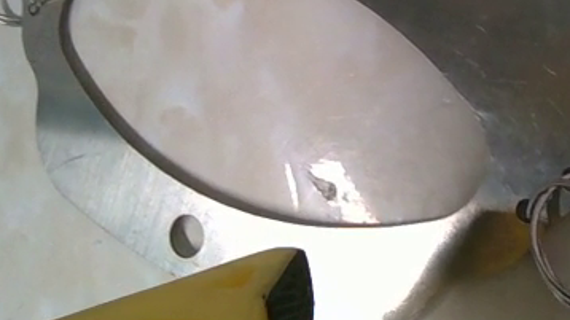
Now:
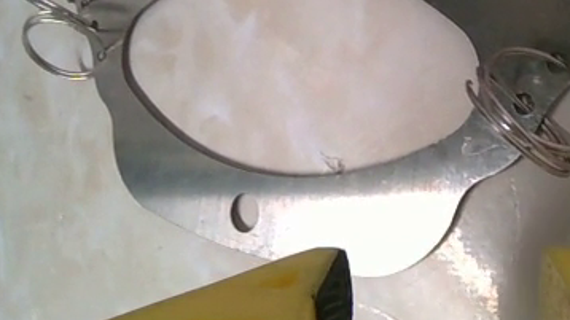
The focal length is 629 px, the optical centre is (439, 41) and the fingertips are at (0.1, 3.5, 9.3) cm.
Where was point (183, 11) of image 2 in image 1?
out of view
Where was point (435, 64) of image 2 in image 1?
[448, 122]
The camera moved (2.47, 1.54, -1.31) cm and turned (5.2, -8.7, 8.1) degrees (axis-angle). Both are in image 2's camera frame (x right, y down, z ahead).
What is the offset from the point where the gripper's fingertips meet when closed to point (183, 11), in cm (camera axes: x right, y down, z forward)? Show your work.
Match in image 1: out of view, so can't triangulate
Depth ≈ 17.0 cm
Right of the camera = (x − centre x) × depth / focal length = (183 − 439) × 17.0 / 629 = -6.9 cm
Down from the camera = (y − centre y) × depth / focal length = (11 − 41) × 17.0 / 629 = -0.8 cm
From the fingertips = (right, down, depth) − fingertips = (-6.9, -0.8, 17.0) − (0.1, 3.5, 9.3) = (-7.0, -4.3, 7.7) cm
Would the fingertips close on that exact spot? no
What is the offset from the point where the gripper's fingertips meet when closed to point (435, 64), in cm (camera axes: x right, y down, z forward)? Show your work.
Match in image 1: (448, 122)
Lens distortion: small
With the camera's turn undone = (448, 122) rotated by (-5.2, 8.7, -8.1) degrees = (561, 173)
Disparity in x = 561 − 435 = 126 px
Pixels from centre = 561 − 439 = 122 px
Depth = (focal length × move right − pixels from centre × move ahead) / disparity = (629 × 2.47 − 122 × (-1.31)) / 126 = (1553.63 − (-159.82)) / 126 = 1713.45 / 126 = 13.6 cm
Right of the camera = (x − centre x) × depth / focal length = (435 − 439) × 13.6 / 629 = -0.1 cm
Down from the camera = (y − centre y) × depth / focal length = (64 − 41) × 13.6 / 629 = 0.5 cm
From the fingertips = (right, down, depth) − fingertips = (-0.1, 0.5, 13.6) − (0.1, 3.5, 9.3) = (-0.2, -3.0, 4.3) cm
Would the fingertips close on that exact spot? no
